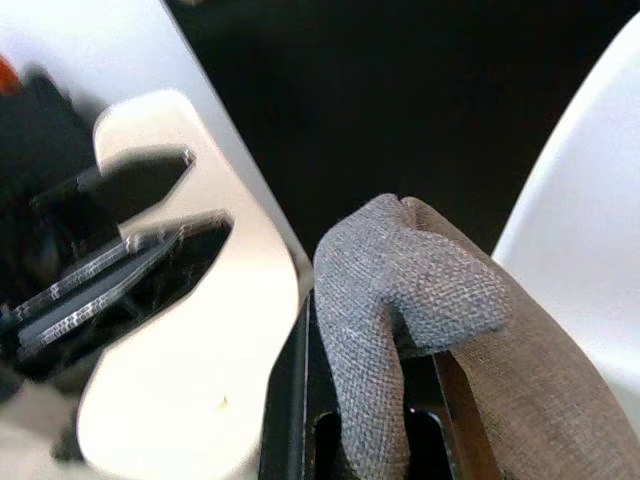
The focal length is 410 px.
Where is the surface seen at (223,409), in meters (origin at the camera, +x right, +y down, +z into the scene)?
(-0.171, 0.307, 0.711)

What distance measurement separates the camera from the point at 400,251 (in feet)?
0.227

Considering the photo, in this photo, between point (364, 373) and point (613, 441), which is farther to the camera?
point (613, 441)

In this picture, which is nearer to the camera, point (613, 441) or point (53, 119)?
point (613, 441)

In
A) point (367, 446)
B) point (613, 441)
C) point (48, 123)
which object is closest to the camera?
point (367, 446)

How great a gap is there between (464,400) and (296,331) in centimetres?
3.3

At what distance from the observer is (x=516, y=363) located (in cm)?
10.6

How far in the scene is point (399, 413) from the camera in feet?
0.204

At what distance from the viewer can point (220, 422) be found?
0.696 metres

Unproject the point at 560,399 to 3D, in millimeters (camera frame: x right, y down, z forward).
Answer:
(60, 41, 101)

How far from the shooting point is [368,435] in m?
0.060

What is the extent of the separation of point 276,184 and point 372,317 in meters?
0.810

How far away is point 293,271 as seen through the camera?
0.818 metres

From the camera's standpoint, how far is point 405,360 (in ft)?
0.245

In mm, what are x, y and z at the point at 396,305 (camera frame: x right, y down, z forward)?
(12, 11, 65)

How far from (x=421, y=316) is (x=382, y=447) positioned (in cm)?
2.0

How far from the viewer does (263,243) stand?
0.821 m

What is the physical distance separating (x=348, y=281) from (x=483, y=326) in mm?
24

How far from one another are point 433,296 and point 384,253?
1.3cm

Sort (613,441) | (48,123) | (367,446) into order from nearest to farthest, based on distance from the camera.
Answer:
1. (367,446)
2. (613,441)
3. (48,123)

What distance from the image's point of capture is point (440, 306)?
62 mm

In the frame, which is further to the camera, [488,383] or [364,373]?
[488,383]
